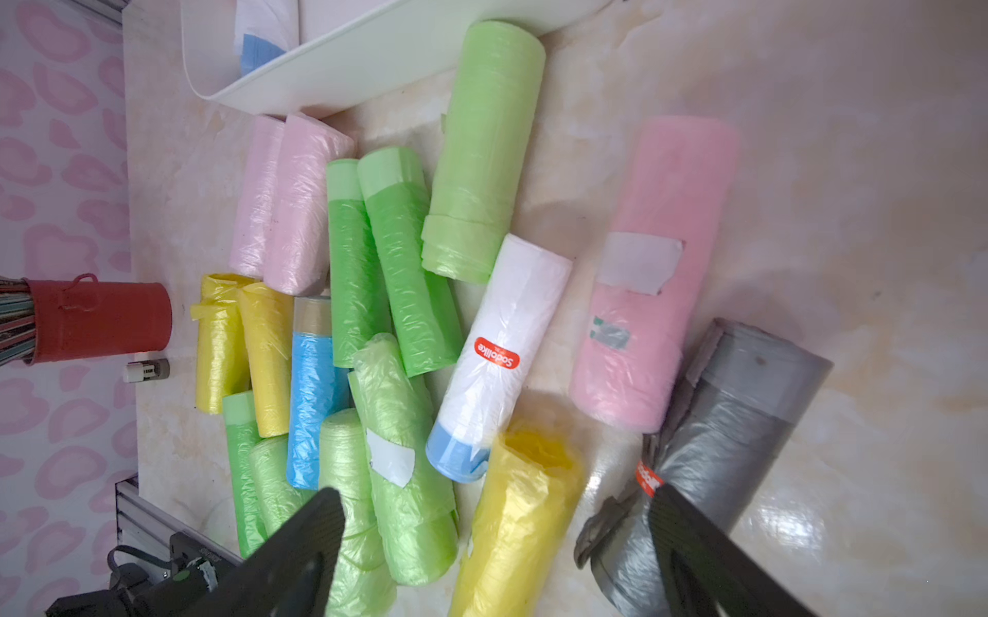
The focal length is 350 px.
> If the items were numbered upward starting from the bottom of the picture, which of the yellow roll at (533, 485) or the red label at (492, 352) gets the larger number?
the red label
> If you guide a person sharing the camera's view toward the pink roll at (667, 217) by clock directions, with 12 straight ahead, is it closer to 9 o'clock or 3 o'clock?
3 o'clock
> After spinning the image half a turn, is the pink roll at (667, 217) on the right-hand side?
no
